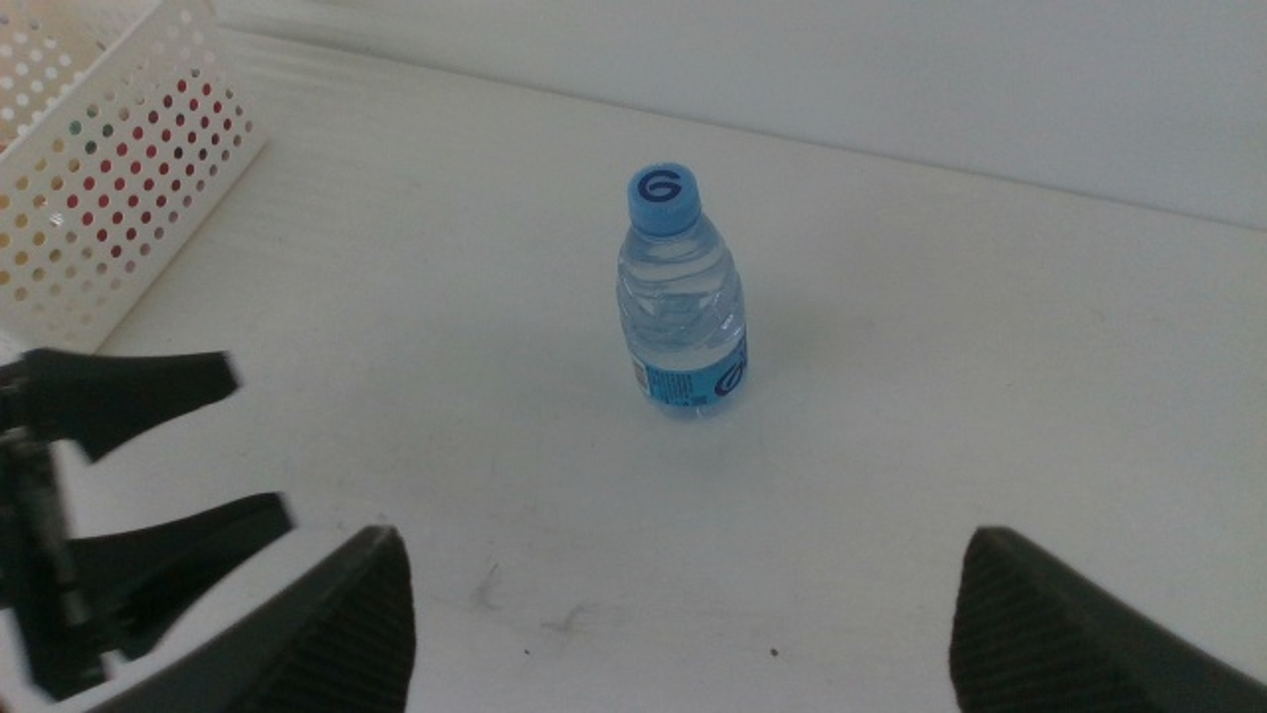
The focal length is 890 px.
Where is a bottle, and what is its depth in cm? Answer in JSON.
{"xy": [683, 298], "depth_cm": 41.0}
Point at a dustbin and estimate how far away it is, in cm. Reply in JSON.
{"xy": [109, 147], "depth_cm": 54.2}
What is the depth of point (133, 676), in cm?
42.9
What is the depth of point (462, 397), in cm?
53.6
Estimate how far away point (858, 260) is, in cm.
57.7
